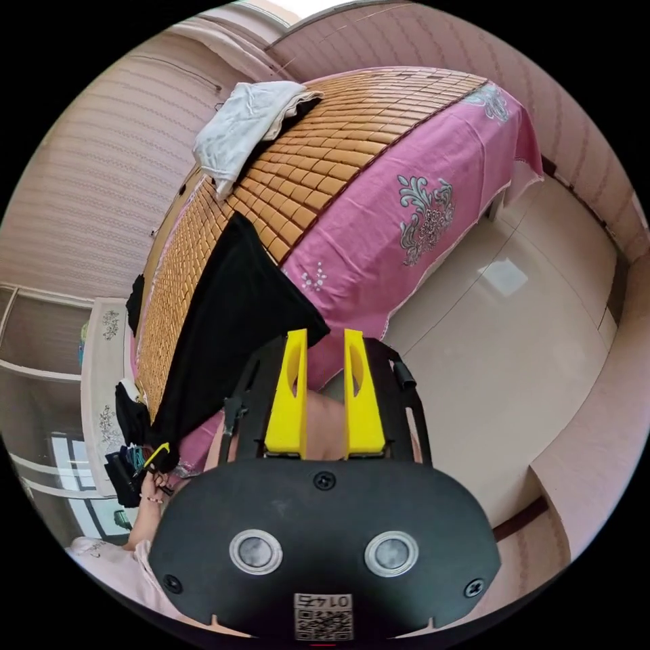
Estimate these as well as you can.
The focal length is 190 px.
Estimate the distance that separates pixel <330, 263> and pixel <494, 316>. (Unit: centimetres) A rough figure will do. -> Roughly 61 centimetres.
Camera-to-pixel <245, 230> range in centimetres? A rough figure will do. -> Roughly 26 centimetres.
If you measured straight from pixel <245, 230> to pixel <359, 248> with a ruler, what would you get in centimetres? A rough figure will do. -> Roughly 18 centimetres.
